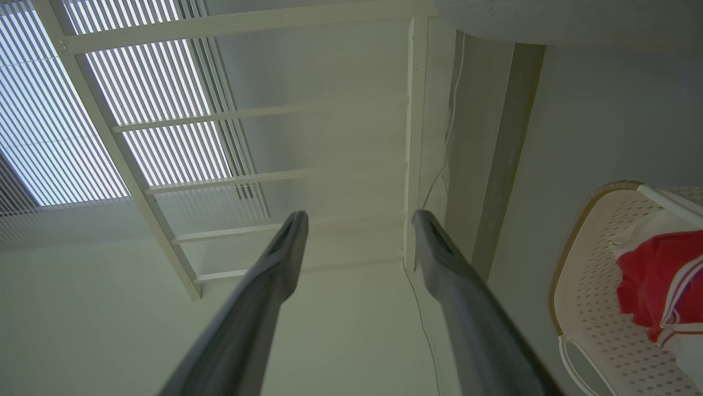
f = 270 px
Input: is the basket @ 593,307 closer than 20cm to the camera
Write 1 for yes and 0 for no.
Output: 0
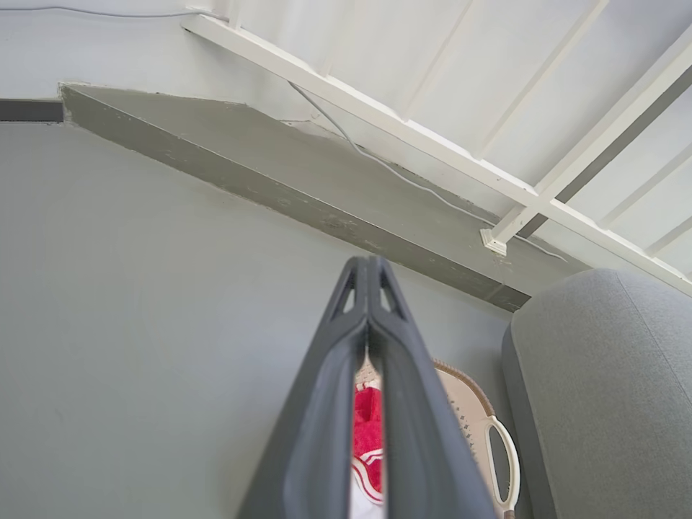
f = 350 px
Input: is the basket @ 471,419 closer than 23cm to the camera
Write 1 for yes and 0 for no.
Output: 0
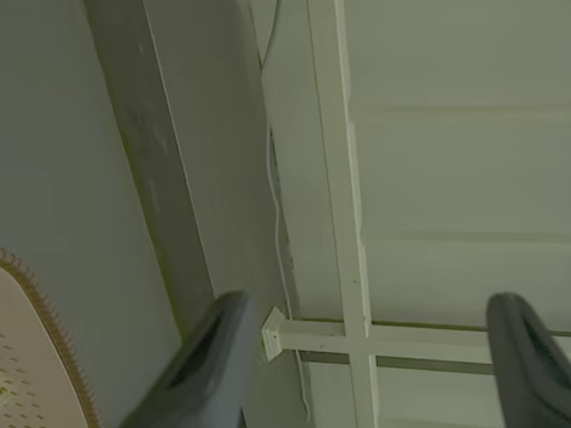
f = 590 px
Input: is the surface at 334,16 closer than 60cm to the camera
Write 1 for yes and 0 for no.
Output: 0
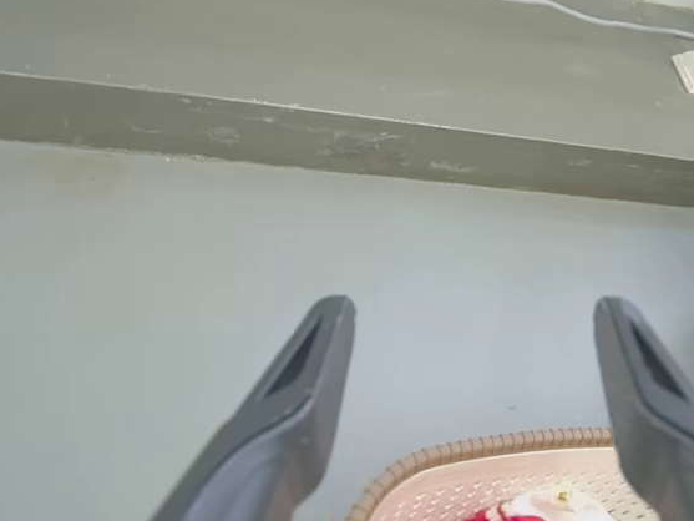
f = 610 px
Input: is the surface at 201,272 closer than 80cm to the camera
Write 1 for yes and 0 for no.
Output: 1
